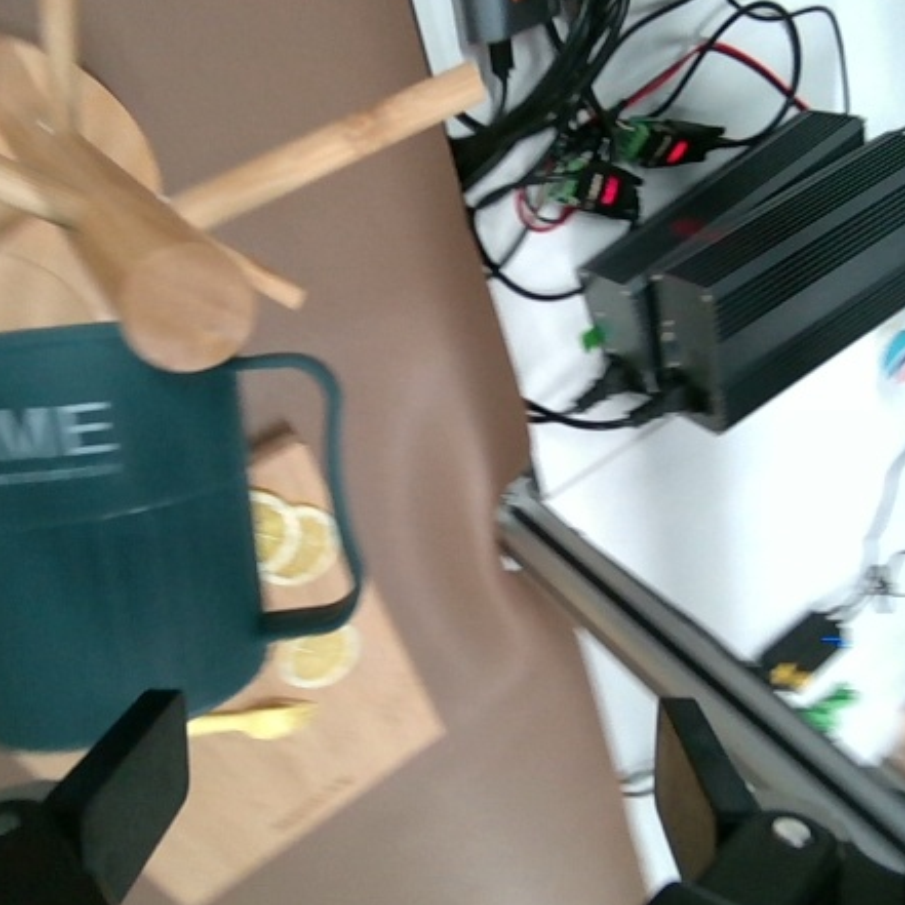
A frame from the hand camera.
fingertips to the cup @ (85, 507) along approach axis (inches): 0.4
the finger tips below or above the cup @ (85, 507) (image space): below
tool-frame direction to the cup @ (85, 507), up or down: up
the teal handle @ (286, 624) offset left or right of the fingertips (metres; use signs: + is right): -0.042
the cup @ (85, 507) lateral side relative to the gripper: left
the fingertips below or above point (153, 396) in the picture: below
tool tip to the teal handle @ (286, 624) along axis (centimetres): 5.8
